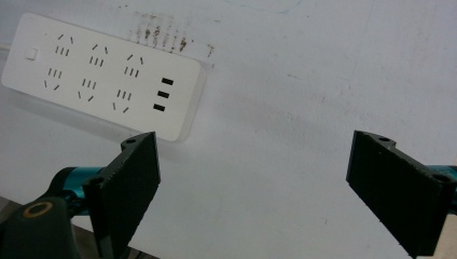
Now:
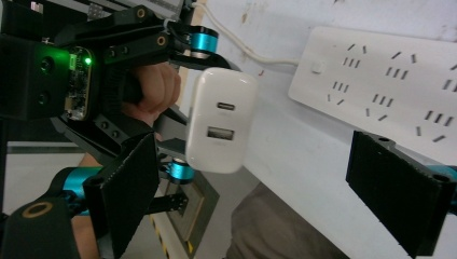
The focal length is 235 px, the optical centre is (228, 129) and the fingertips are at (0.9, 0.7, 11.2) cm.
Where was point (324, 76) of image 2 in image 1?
[39, 62]
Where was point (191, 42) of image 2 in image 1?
out of view
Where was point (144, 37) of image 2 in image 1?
out of view
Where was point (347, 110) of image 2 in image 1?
[63, 95]
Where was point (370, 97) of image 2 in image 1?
[80, 82]
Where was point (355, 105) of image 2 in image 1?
[69, 89]
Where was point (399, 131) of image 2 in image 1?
[103, 107]
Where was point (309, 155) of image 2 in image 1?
[41, 146]
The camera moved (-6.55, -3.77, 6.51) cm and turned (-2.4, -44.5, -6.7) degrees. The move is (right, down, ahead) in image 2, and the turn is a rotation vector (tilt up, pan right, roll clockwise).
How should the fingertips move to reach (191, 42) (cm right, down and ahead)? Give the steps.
In image 1: out of view, so can't triangulate
Depth by eye ≈ 13.6 cm
Right of the camera = (x - centre x) · depth / focal length = (191 - 228) · 13.6 / 235 = -2.1 cm
Down from the camera = (y - centre y) · depth / focal length = (42 - 129) · 13.6 / 235 = -5.0 cm
From the fingertips = (right, down, depth) - fingertips = (-2.1, -5.0, 13.6) - (0.9, 0.7, 11.2) = (-3.0, -5.7, 2.4) cm
If I closed now, would that point be between the fingertips? no
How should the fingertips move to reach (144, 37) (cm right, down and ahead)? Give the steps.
In image 1: out of view, so can't triangulate
Depth by eye ≈ 15.1 cm
Right of the camera = (x - centre x) · depth / focal length = (144 - 228) · 15.1 / 235 = -5.4 cm
Down from the camera = (y - centre y) · depth / focal length = (37 - 129) · 15.1 / 235 = -5.9 cm
From the fingertips = (right, down, depth) - fingertips = (-5.4, -5.9, 15.1) - (0.9, 0.7, 11.2) = (-6.3, -6.6, 3.9) cm
If I closed now, would that point be between the fingertips? no
